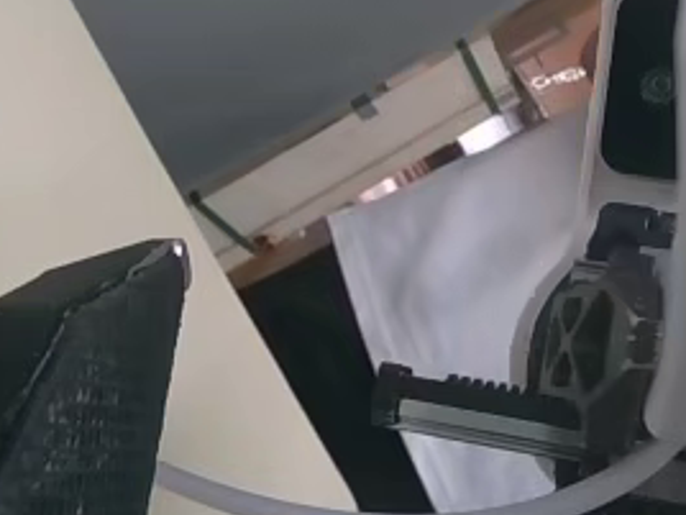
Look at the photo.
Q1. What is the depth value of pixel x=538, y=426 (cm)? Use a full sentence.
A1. Pixel x=538, y=426 is at a depth of 19.5 cm.

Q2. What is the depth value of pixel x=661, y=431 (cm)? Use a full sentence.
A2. Pixel x=661, y=431 is at a depth of 10.6 cm.

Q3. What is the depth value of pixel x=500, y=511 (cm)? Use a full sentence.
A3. Pixel x=500, y=511 is at a depth of 16.2 cm.

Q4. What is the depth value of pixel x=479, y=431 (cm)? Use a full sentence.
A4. Pixel x=479, y=431 is at a depth of 20.0 cm.

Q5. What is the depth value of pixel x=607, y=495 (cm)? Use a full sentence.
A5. Pixel x=607, y=495 is at a depth of 15.0 cm.

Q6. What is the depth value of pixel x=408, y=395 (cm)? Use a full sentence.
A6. Pixel x=408, y=395 is at a depth of 20.1 cm.

